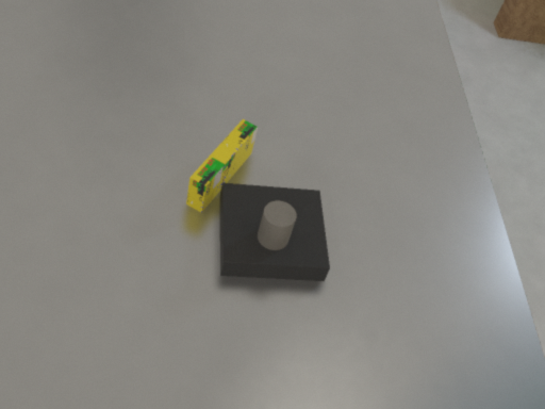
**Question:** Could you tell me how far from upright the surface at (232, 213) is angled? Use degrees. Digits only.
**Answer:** 90

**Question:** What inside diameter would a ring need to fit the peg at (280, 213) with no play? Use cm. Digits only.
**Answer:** 3.4

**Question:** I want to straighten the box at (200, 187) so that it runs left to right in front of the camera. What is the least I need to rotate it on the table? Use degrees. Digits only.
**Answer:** 62

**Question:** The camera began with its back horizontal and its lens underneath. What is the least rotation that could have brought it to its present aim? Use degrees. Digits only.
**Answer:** 41

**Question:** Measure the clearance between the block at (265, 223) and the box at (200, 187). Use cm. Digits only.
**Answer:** 0.4

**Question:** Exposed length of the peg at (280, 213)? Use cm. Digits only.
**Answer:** 4.0

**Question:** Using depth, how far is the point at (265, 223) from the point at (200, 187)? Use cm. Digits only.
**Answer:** 8.8

